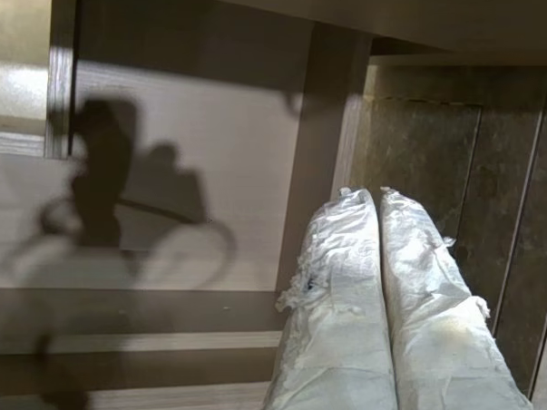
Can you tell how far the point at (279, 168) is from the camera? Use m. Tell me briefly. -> In this image, the depth of the point at (279, 168) is roughly 0.670 m.
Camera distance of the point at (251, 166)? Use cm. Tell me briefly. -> Along the camera's viewing axis, the point at (251, 166) is 65.8 cm out.
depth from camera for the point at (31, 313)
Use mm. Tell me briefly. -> From the viewpoint of this photo, the point at (31, 313) is 573 mm away.
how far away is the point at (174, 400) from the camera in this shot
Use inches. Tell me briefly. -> Looking through the camera, the point at (174, 400) is about 19.8 in away.
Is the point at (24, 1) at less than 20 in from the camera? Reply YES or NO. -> NO
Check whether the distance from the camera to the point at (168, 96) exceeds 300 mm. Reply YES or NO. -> YES
